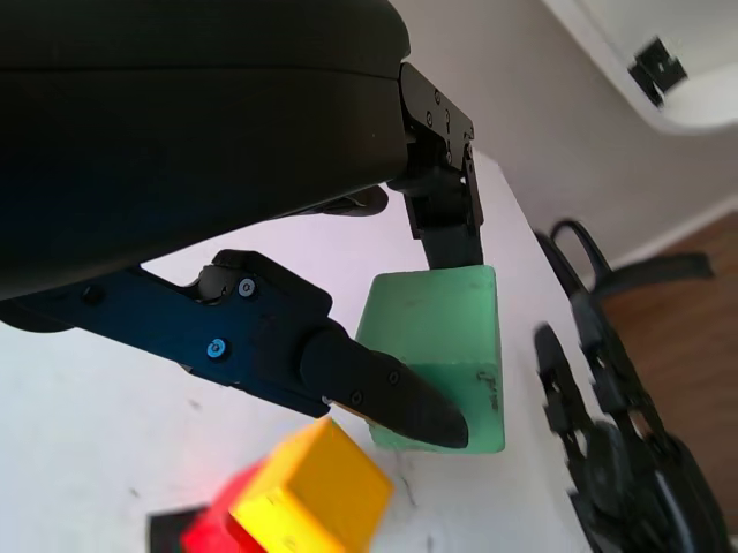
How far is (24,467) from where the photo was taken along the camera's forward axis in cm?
22.3

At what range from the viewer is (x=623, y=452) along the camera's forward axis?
289 mm

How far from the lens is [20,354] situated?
24.9cm

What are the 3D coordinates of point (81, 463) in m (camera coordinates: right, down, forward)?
(-0.152, 0.102, 0.238)

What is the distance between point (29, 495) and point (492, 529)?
0.371m

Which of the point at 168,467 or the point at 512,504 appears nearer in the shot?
the point at 168,467

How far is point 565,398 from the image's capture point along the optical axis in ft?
1.210

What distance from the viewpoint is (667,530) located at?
0.862 feet

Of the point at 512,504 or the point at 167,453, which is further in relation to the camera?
the point at 512,504

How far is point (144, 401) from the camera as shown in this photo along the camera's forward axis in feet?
0.911

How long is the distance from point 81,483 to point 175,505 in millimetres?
51

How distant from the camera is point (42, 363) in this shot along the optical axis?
25.3 cm

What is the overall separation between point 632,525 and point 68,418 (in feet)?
1.095

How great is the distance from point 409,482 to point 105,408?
0.823 feet

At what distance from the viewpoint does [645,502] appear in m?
0.272

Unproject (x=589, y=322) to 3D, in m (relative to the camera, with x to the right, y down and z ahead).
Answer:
(0.175, 0.039, 0.355)
